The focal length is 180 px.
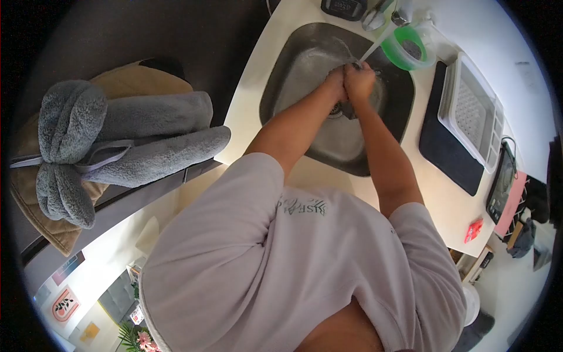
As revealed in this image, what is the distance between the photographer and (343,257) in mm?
189

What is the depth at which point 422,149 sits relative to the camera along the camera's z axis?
1.247 ft

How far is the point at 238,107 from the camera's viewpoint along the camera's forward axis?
405 mm

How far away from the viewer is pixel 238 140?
0.427 meters

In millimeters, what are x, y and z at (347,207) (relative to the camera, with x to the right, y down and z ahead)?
(94, 37, 260)

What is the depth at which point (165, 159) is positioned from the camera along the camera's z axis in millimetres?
168

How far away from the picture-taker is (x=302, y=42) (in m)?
0.444

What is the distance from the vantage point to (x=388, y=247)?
0.622 feet

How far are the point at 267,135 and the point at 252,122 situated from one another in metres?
0.148

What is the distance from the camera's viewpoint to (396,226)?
0.789 feet

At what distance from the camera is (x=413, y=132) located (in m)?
0.391

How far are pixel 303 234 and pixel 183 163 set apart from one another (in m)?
0.179

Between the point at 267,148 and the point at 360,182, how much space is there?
28.8cm

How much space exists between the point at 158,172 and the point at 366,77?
418 mm

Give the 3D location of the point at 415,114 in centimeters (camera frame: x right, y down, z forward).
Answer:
(35.7, -18.9, 37.7)

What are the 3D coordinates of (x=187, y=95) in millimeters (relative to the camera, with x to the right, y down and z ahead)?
(-134, -120, 199)

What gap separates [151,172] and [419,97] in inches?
23.62
